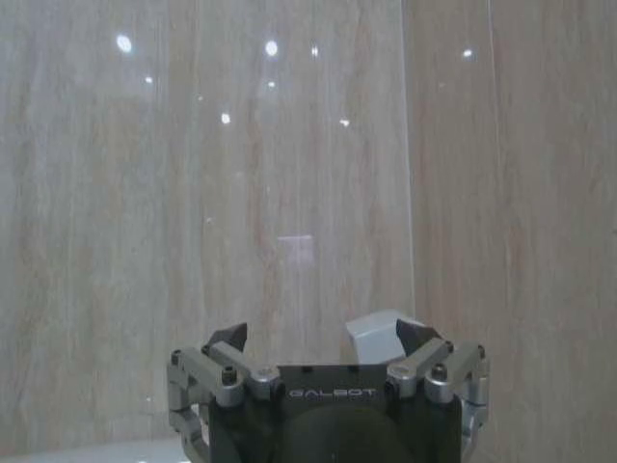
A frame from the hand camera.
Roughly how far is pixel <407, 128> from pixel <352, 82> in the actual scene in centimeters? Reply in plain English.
The Euclidean distance from pixel <407, 128> to pixel <352, 82> measures 9.7cm.
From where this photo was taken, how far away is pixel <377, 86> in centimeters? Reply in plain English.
From where the picture was taken, pixel <377, 86> is about 47.4cm away.
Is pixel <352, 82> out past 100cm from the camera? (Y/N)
N
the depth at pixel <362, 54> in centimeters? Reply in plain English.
The range from the camera to pixel <362, 54> is 48.1cm.
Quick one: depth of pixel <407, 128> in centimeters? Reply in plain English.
The depth at pixel <407, 128> is 46.7cm.
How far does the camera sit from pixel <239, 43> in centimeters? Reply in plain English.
From the viewpoint of this photo, pixel <239, 43> is 46.5cm away.
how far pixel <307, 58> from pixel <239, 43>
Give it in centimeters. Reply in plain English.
distance from pixel <307, 58> to pixel <239, 43> is roughly 10.1cm
